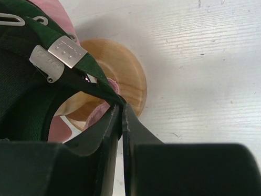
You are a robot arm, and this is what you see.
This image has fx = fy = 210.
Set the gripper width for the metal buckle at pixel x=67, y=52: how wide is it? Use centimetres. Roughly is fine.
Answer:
2 centimetres
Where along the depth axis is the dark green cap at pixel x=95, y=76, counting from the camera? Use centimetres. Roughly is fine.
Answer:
15 centimetres
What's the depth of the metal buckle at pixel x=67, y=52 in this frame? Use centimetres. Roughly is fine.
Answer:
15 centimetres
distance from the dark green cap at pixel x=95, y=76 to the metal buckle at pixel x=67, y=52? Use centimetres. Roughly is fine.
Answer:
3 centimetres
